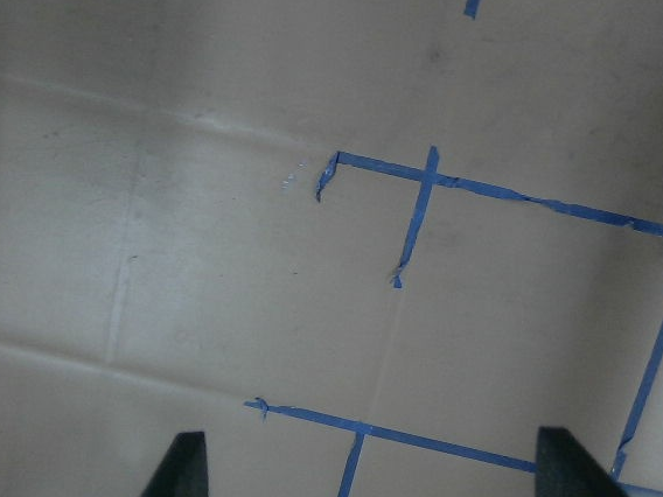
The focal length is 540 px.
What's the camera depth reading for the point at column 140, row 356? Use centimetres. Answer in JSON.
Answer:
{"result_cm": 51.4}
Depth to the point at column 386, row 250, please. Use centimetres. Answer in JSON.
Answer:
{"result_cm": 48.6}
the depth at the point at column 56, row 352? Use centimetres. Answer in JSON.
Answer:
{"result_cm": 51.8}
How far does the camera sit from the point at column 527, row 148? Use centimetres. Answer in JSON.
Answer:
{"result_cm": 46.6}
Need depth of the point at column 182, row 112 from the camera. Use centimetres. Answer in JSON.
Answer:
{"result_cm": 47.3}
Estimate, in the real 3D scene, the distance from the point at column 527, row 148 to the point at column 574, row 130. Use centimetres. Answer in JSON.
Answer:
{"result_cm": 4.2}
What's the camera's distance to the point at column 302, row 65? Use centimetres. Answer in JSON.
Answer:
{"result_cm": 46.2}
